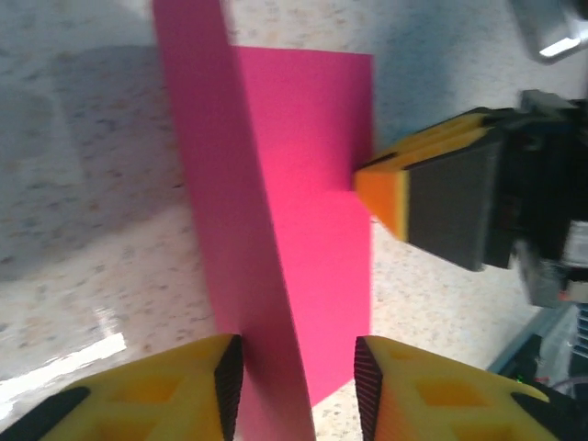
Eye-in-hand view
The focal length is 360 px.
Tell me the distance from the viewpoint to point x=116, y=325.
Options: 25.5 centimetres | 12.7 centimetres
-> 12.7 centimetres
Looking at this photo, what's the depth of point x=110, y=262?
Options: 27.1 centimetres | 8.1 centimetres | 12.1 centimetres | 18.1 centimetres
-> 12.1 centimetres
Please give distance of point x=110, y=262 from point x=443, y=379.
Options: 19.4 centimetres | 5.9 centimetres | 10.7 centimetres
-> 10.7 centimetres
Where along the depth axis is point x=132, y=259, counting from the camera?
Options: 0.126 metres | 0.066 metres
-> 0.126 metres
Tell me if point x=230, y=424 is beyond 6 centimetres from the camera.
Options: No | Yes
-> Yes
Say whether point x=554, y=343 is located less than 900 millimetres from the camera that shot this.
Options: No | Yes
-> Yes
